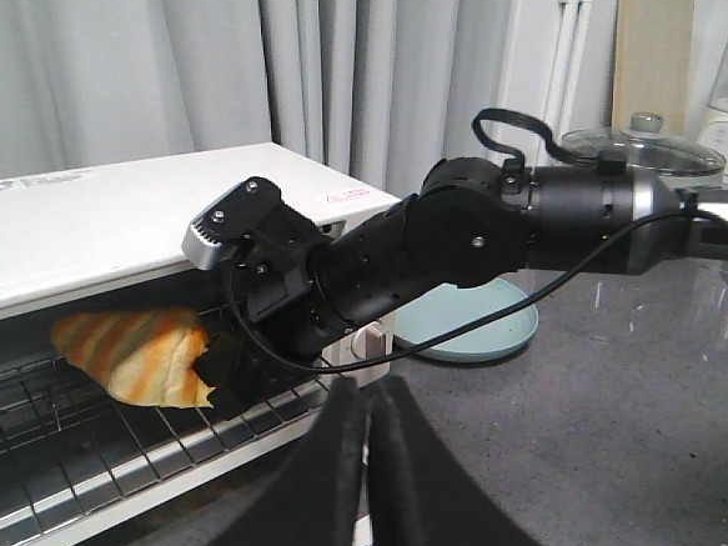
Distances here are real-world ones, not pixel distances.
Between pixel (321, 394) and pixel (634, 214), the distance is 320 mm.
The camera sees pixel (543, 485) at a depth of 510 mm.
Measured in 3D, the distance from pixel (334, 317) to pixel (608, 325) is 493 mm.
